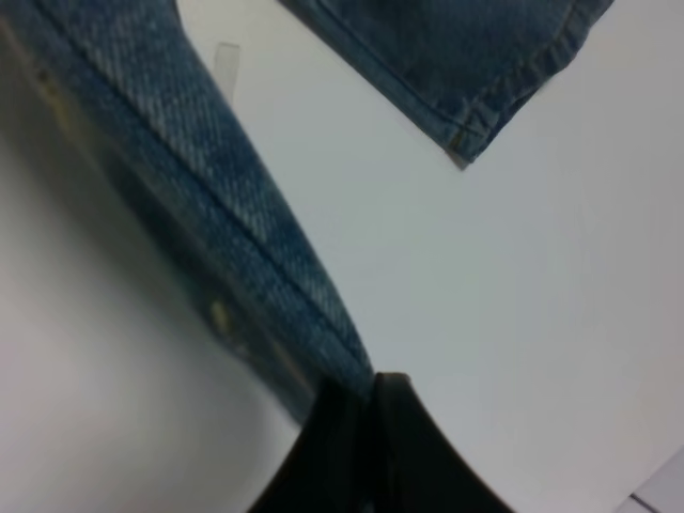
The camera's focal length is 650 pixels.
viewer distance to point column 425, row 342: 369 mm.
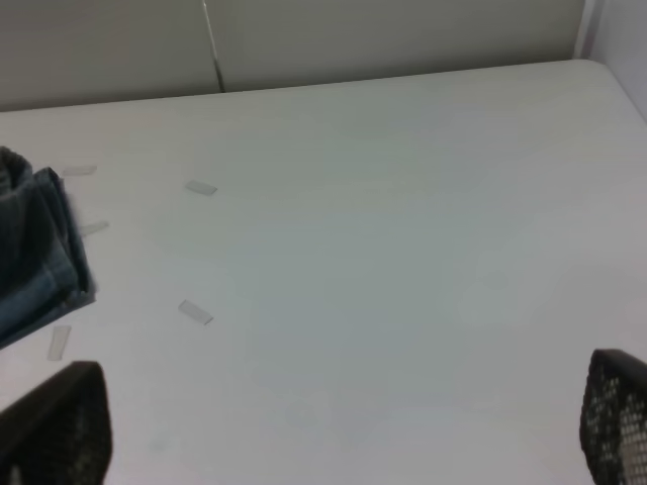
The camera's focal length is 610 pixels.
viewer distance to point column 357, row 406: 417 mm.
